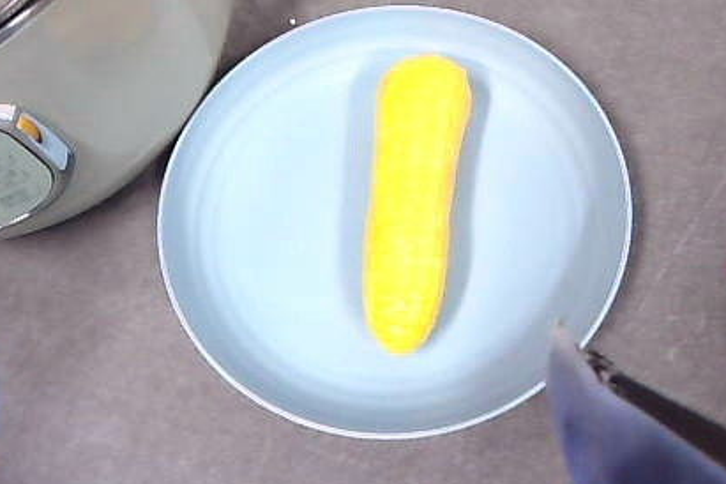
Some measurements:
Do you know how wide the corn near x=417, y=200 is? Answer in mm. roughly 34 millimeters
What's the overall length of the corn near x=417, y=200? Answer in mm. roughly 131 millimeters
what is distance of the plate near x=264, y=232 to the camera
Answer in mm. roughly 369 millimeters
